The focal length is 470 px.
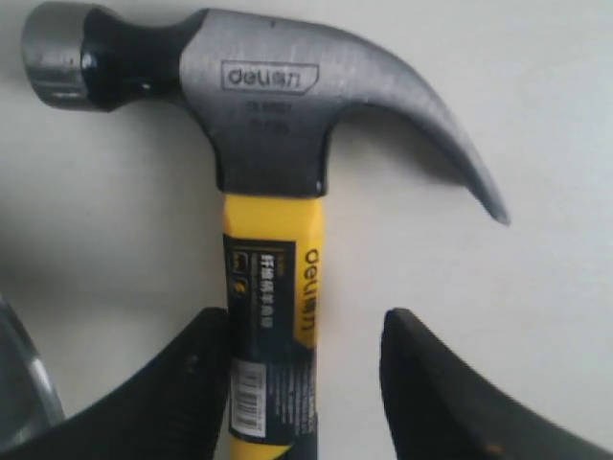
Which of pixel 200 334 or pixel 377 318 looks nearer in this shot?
pixel 200 334

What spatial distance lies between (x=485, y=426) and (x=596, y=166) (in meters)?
0.09

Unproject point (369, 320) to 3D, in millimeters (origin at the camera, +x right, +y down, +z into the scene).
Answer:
(20, 34, 146)

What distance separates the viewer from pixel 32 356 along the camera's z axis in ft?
0.45

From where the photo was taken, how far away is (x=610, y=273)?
0.14m

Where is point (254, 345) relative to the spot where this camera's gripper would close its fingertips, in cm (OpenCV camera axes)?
(-1.5, 0.1, 0.1)

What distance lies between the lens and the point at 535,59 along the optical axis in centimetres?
12.3

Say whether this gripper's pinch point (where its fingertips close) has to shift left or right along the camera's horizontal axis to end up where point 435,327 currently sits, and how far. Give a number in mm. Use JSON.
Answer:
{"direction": "right", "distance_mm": 39}

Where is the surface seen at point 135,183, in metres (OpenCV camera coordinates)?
(-0.048, -0.008, 0.133)

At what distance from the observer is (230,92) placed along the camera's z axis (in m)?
0.10

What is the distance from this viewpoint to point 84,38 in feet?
0.33

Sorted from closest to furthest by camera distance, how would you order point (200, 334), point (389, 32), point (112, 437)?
1. point (112, 437)
2. point (200, 334)
3. point (389, 32)

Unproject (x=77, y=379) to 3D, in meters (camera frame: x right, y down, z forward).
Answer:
(-0.073, 0.054, 0.153)

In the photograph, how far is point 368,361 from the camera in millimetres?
151

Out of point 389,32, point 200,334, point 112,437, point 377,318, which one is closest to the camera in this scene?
point 112,437

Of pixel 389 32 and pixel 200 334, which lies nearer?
pixel 200 334

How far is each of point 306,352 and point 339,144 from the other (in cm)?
5.6

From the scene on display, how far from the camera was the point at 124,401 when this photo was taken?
7.5 cm

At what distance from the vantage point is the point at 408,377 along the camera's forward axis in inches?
3.80

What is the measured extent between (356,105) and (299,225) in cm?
3.0

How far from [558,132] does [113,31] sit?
114mm

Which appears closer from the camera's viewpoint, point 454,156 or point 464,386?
point 464,386

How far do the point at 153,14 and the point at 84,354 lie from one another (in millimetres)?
104

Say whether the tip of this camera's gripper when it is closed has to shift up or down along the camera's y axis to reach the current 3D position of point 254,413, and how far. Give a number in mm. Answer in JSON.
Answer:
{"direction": "down", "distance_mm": 21}

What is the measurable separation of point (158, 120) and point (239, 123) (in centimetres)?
3.7

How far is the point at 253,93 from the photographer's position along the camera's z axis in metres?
0.10

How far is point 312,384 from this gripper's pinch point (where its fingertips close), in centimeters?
1.8
